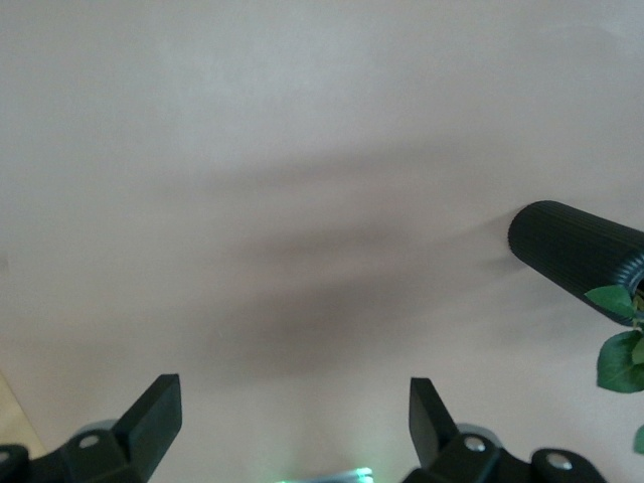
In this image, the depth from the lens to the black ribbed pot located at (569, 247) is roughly 44 centimeters.
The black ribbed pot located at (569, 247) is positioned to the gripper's right.
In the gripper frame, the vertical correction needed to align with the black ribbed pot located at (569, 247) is 2 centimeters up.
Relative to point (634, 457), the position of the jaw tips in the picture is higher.
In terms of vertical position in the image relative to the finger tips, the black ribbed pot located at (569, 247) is further up.
